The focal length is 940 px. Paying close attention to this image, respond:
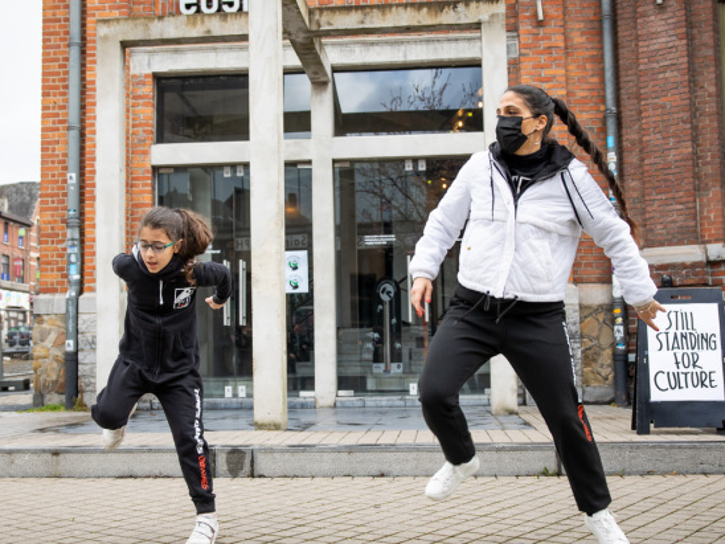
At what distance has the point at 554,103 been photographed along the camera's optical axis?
428 centimetres

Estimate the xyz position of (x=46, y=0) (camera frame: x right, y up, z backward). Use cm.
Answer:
(-393, 338, -1150)

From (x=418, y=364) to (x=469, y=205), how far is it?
669 centimetres

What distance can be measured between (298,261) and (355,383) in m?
1.56

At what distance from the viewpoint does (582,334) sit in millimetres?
10635

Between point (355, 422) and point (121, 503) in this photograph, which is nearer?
point (121, 503)

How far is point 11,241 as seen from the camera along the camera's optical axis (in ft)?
228

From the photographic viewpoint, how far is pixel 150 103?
11.2m

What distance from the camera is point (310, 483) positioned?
6480 millimetres

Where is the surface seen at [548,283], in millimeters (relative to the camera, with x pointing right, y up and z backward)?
(818, -52, -4150)

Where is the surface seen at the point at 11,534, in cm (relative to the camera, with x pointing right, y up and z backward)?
(-187, -139, -501)

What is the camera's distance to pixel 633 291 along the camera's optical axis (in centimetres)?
415

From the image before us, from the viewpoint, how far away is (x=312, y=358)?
1083 centimetres

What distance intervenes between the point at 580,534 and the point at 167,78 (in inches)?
329

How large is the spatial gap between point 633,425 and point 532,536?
2907 mm

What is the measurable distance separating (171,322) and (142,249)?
0.41 metres

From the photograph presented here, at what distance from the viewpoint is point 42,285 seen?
11351 millimetres

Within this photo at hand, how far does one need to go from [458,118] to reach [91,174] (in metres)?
4.44

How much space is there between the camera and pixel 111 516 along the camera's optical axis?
17.8 ft

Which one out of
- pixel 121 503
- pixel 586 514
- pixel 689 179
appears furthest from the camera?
pixel 689 179

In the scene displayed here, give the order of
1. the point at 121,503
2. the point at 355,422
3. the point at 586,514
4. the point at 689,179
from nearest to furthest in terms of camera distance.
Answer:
the point at 586,514 < the point at 121,503 < the point at 355,422 < the point at 689,179

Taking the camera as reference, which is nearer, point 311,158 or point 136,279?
point 136,279

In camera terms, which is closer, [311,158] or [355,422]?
[355,422]
